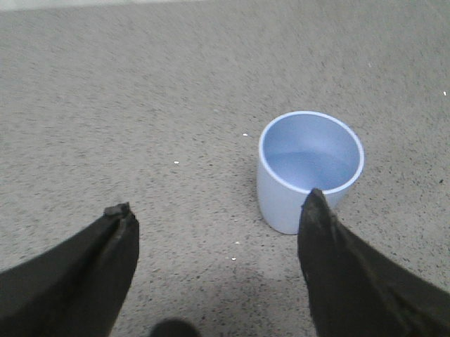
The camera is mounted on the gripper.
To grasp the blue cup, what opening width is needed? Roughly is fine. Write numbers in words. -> four inches
